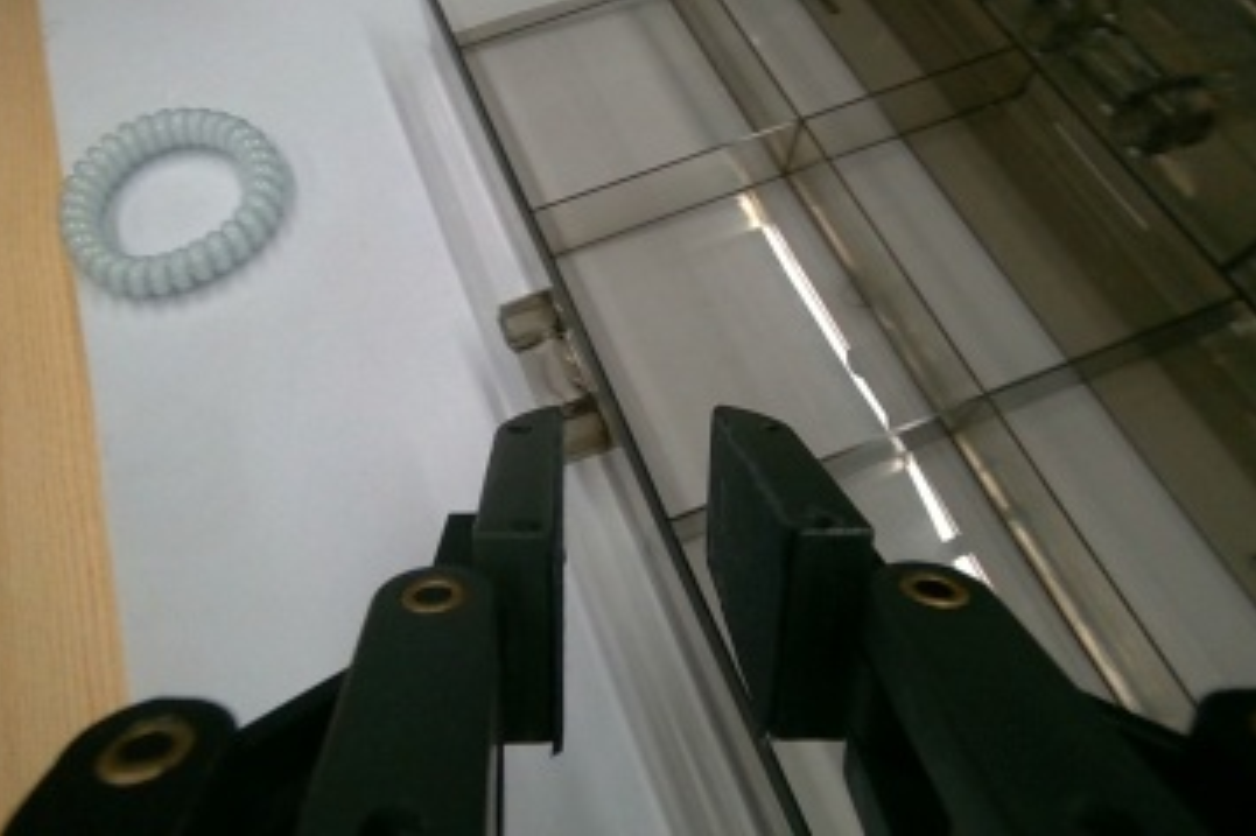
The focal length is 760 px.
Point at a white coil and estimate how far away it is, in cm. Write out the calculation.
Pixel: (162, 274)
Edges: (72, 251), (276, 149)
Apparent span = √((276 - 72)² + (251 - 149)²) = 228 px
True span ≈ 5.1 cm
Distance = focal length × true span / apparent span = 760 × 5.1 / 228 = 17.0 cm
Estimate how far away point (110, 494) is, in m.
0.154
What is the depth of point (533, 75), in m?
0.197
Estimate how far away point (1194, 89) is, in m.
0.118
